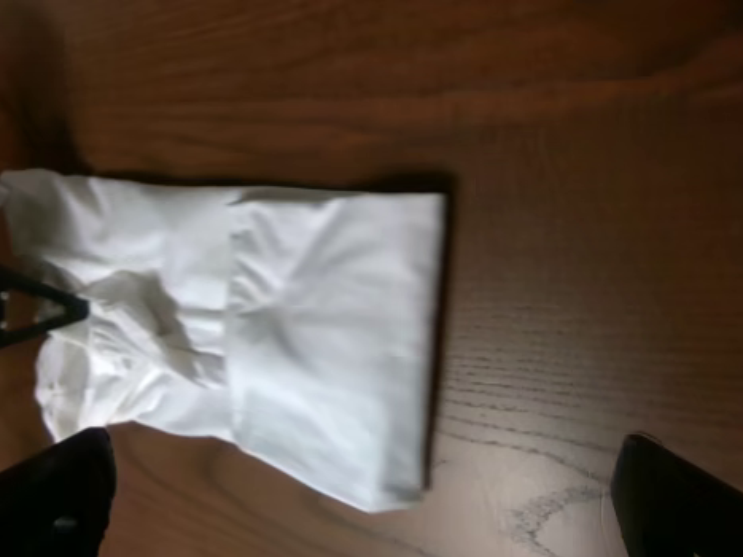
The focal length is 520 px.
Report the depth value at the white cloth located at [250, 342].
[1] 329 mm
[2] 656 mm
1

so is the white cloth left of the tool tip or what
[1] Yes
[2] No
1

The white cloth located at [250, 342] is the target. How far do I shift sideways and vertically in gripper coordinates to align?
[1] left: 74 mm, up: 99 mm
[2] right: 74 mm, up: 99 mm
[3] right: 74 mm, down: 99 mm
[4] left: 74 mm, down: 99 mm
4

